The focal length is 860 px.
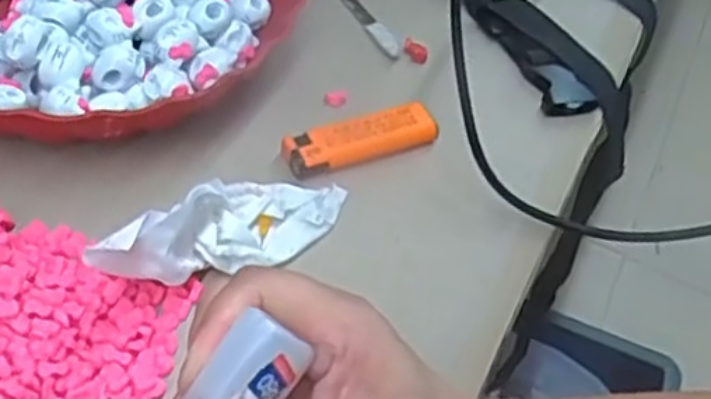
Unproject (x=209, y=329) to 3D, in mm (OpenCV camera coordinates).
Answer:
(-47, 41, 276)

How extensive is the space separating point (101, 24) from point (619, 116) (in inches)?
11.90

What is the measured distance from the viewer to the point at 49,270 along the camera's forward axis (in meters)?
0.37

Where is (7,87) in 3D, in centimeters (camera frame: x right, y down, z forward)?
(-16.7, -5.3, 40.1)

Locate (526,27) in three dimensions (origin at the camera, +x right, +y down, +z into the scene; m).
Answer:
(0.103, -0.104, 0.523)

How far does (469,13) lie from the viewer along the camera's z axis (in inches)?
21.13

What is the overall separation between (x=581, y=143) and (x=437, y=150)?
92 millimetres

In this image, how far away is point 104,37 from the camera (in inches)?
17.14

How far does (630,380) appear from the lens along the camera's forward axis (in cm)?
120.5

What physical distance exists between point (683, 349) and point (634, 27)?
101.9 centimetres

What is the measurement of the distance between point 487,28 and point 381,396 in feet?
0.99

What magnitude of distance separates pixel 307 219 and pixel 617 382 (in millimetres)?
913

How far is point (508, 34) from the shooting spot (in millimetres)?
521

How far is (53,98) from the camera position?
1.287 feet

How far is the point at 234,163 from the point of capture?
1.496ft

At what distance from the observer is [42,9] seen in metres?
0.43

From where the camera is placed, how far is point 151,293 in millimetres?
374
